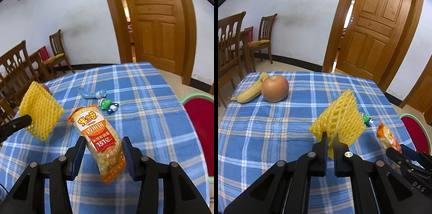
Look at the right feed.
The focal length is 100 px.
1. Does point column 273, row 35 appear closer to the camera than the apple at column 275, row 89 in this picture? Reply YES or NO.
NO
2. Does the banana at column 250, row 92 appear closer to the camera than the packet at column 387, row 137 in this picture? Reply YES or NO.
NO
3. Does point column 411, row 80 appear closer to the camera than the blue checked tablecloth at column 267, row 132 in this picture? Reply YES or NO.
NO
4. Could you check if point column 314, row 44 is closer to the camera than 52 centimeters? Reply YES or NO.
NO
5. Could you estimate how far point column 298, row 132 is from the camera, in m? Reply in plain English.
The estimated depth of point column 298, row 132 from the camera is 0.199 meters.
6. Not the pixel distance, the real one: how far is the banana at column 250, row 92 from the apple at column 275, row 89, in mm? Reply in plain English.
The apple at column 275, row 89 lies at a distance from the banana at column 250, row 92 of about 85 millimeters.
